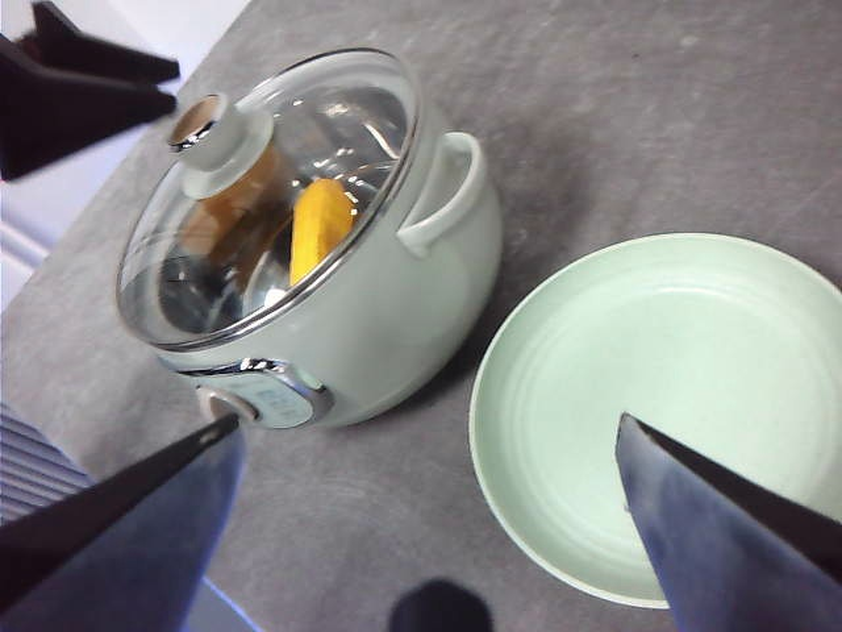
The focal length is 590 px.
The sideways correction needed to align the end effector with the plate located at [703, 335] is 150 millimeters to the right.
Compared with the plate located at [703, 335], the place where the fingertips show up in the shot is lower.
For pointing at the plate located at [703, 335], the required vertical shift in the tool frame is down.
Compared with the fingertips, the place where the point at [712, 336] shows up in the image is higher.
